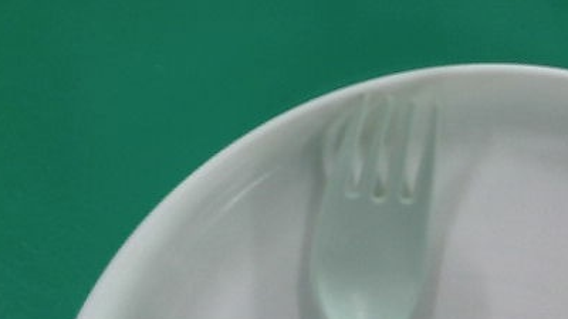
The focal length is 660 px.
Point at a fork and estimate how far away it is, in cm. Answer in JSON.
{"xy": [368, 251], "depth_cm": 15.2}
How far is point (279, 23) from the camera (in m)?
0.157
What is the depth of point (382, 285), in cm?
15.2
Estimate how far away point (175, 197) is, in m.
0.151
